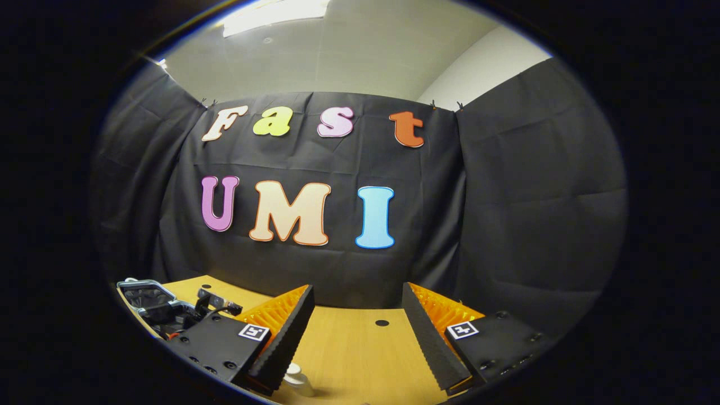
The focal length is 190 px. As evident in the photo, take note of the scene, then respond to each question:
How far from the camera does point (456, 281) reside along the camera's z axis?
0.810 metres

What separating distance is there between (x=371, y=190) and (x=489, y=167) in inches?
25.10

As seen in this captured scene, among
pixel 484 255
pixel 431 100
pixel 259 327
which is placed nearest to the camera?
pixel 259 327

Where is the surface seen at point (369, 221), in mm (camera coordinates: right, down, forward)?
(46, 75, 850)

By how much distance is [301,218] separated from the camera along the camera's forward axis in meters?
0.819

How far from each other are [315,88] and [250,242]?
97.79 inches

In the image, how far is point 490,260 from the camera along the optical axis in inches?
25.07

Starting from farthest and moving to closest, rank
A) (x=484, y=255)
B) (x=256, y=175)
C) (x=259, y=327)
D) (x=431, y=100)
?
1. (x=431, y=100)
2. (x=256, y=175)
3. (x=484, y=255)
4. (x=259, y=327)

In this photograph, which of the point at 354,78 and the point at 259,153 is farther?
the point at 354,78

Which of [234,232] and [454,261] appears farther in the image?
[454,261]

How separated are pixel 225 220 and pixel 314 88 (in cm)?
240.0

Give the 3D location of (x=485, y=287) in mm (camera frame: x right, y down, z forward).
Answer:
(586, 422, 609)

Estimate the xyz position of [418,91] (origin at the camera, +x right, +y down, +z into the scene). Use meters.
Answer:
(0.830, -1.861, 1.948)

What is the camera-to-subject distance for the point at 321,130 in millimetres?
908

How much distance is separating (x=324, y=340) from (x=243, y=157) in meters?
1.069

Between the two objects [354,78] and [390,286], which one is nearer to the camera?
[390,286]

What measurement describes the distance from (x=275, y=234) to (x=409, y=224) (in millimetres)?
659

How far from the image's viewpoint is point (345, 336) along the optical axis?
0.525 m

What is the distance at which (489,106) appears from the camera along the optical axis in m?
0.673

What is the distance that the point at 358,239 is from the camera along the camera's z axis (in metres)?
0.833

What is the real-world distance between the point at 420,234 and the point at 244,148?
3.598ft

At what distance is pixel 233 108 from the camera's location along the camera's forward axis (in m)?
0.855

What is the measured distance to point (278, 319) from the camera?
8.8 cm
